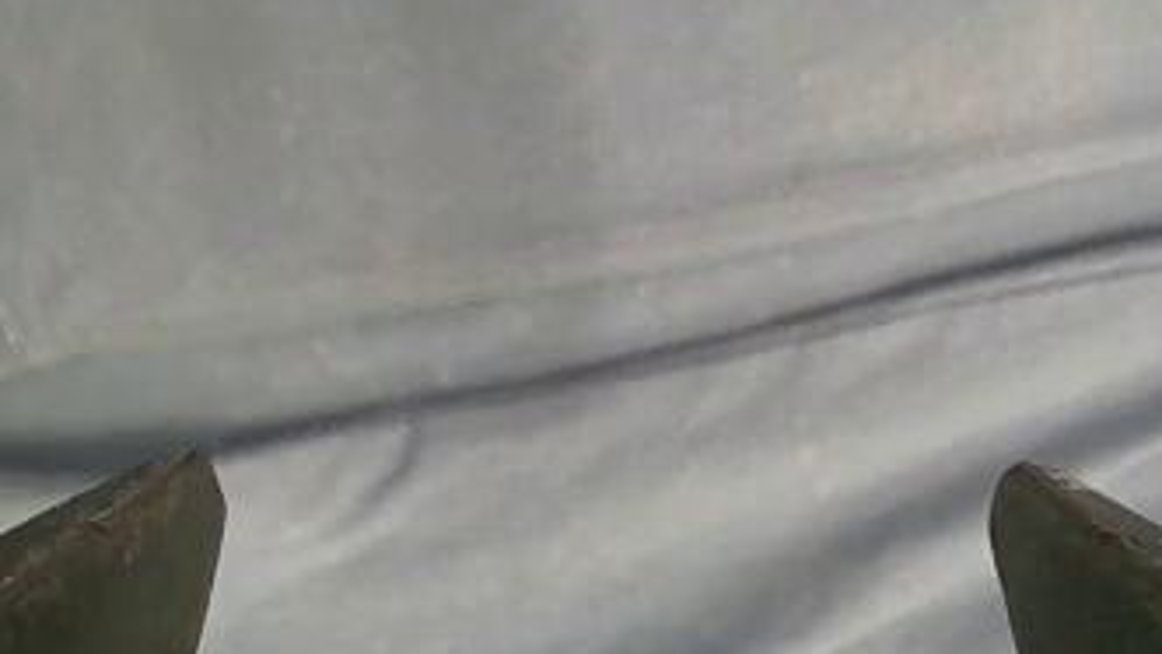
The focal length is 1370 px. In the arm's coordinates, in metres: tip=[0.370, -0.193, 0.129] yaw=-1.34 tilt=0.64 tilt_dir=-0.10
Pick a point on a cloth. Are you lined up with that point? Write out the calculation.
Cloth: pixel (652, 54)
Where the gripper would land if lowered vertically: (461, 254)
Gap right in the picture ≈ 0.037 m
Gap up in the picture ≈ 0.038 m
Picture right, in the arm's axes = (cos(yaw), sin(yaw)) = (cos(-1.34), sin(-1.34)) = (0.229, -0.973)
Picture up, in the arm's axes = (-sin(yaw), cos(yaw)) = (0.973, 0.229)
Move = gap right × picture right + gap up × picture up = 0.037 × (0.229, -0.973) + 0.038 × (0.973, 0.229) = (0.045, -0.027) m
Target = tip + move = (0.370, -0.193) + (0.045, -0.027) = (0.415, -0.220) m
Length of the move = √(0.045² + (-0.027)²) = 0.052 m
Lined up (within 0.02 m)? 0.052 ≥ 0.02, so no
